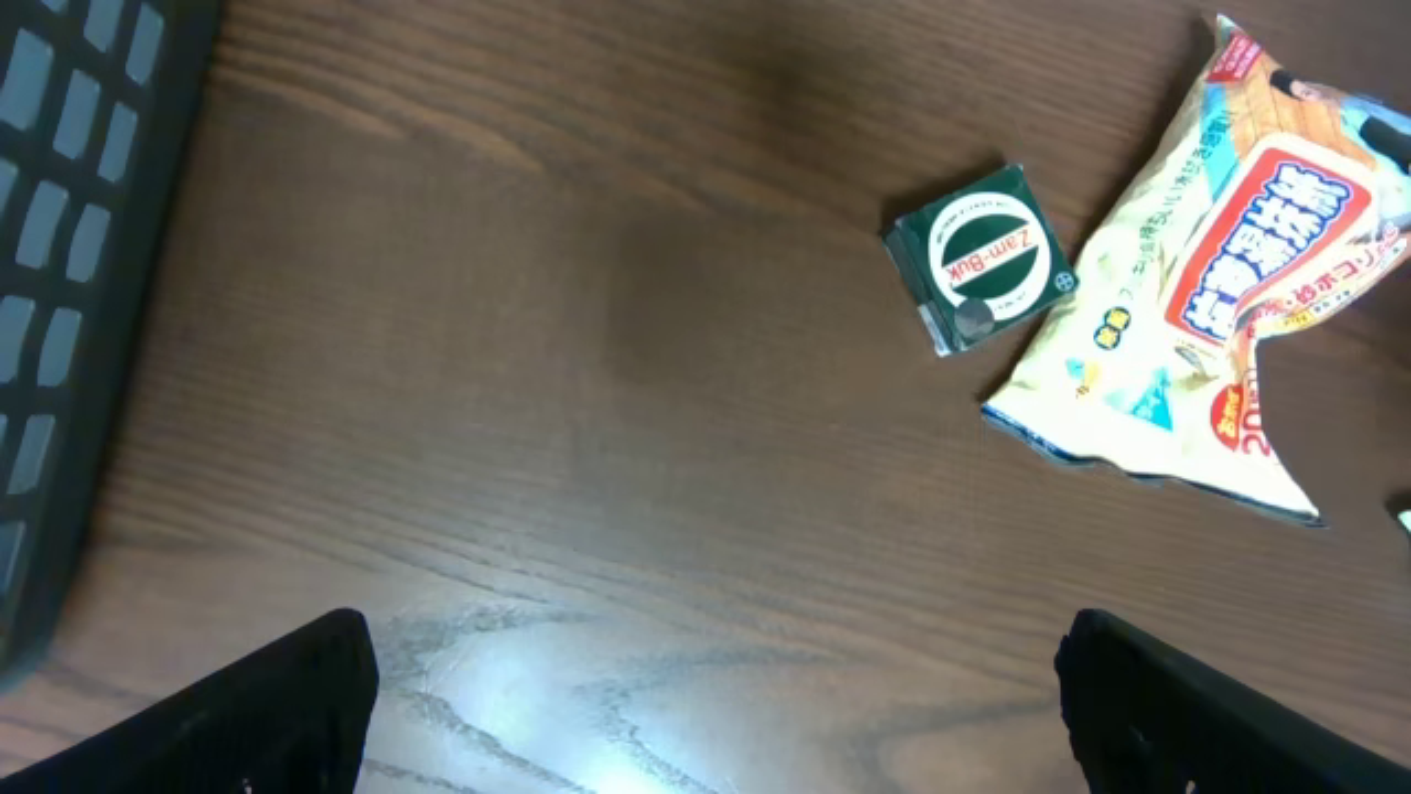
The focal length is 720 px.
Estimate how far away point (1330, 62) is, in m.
0.364
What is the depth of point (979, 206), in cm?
30.6
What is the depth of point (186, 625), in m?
0.279
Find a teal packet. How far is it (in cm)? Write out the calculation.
Location: (973, 245)
Edges: (911, 295), (1049, 226)
Apparent size = sqrt((1049 - 911)**2 + (295 - 226)**2) = 154 px
Physical size ~ 6.6 cm
Distance from the camera = focal length * physical size / apparent size = 720 * 6.6 / 154 = 30.9 cm
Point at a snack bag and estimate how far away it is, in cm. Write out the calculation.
Location: (1257, 228)
Edges: (1144, 476), (1353, 95)
Apparent size = sqrt((1353 - 1144)**2 + (476 - 95)**2) = 435 px
Physical size ~ 17.4 cm
Distance from the camera = focal length * physical size / apparent size = 720 * 17.4 / 435 = 28.8 cm
